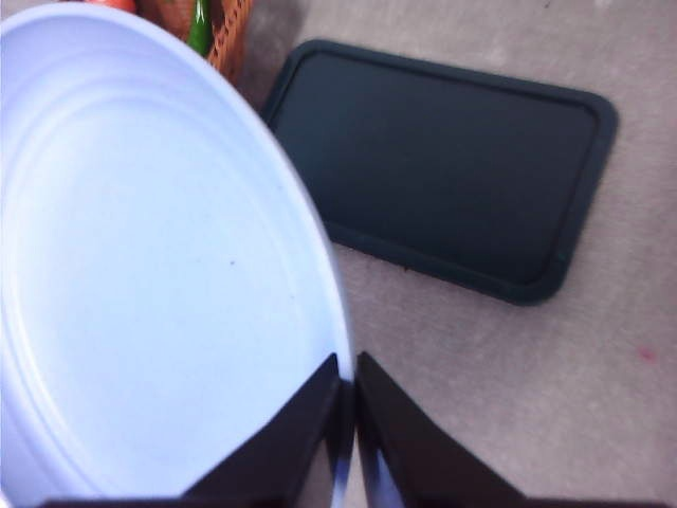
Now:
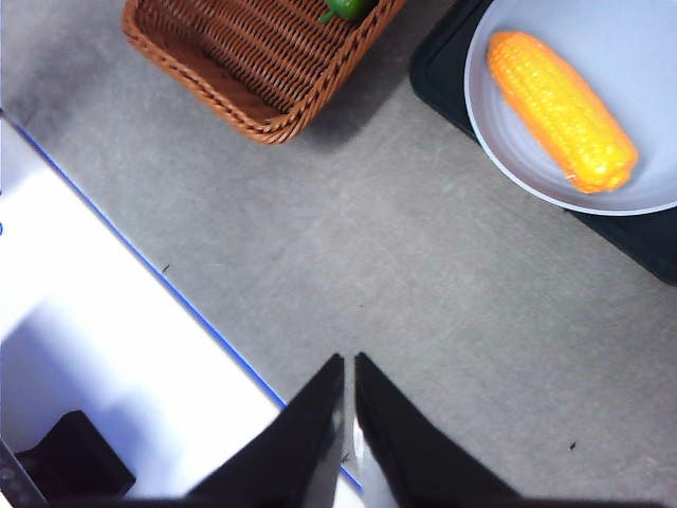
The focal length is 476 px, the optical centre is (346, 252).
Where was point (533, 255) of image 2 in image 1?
[391, 320]
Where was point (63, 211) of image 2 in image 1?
out of view
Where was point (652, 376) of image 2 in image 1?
[544, 405]
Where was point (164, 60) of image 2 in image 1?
out of view
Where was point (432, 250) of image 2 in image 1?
hidden
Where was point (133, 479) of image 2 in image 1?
out of view
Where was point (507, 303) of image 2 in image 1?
hidden
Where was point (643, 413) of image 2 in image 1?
[552, 450]
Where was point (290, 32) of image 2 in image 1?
hidden
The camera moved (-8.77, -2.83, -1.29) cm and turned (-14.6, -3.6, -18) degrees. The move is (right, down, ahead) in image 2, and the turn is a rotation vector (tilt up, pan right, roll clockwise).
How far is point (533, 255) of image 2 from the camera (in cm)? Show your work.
Match in image 1: (391, 320)
Lens distortion: small
With the camera's turn undone = (391, 320) rotated by (14.6, 3.6, 18) degrees = (416, 215)
Shift in x = 416 - 533 = -117 px
Pixels from centre = 416 - 346 = 70 px
Depth = (focal length × move right - pixels from centre × move ahead) / shift = (476 × (-8.77) - 70 × (-1.29)) / (-117) = (-4174.52 - (-90.3)) / (-117) = -4084.22 / (-117) = 34.9 cm
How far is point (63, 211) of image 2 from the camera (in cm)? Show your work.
Match in image 1: out of view, so can't triangulate
Depth ≈ 45.1 cm
